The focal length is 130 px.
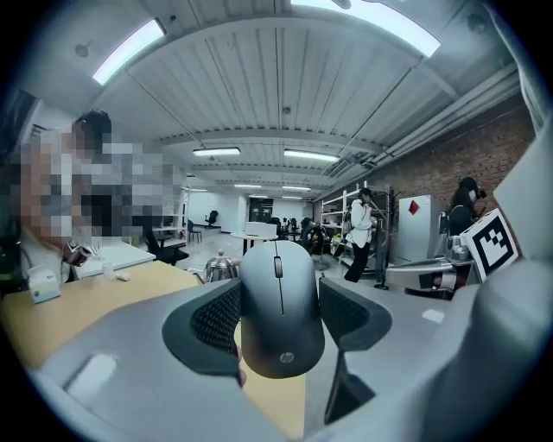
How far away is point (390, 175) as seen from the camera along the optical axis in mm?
2213

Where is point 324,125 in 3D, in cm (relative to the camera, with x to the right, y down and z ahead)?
(82.6, -168.7, 202.6)

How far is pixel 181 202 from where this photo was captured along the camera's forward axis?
343.7 centimetres

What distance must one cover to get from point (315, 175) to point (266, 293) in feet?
14.643

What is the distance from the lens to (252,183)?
4.813 metres

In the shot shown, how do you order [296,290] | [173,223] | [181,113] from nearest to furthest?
[296,290] → [181,113] → [173,223]

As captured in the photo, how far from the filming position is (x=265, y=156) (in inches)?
138.52

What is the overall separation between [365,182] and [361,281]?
1986 mm

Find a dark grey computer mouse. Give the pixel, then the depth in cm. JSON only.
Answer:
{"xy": [281, 310], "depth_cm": 7.3}

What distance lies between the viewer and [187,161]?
3.711 m

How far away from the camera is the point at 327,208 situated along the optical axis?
4.582m

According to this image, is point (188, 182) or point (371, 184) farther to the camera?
point (188, 182)

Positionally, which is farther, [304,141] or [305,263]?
[304,141]

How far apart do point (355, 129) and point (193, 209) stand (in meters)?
5.800

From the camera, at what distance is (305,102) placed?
1.555 m

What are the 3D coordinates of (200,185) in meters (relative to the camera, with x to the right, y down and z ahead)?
(-3.167, -1.306, 4.720)

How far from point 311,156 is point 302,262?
9.385 feet

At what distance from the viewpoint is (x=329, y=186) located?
474.4cm
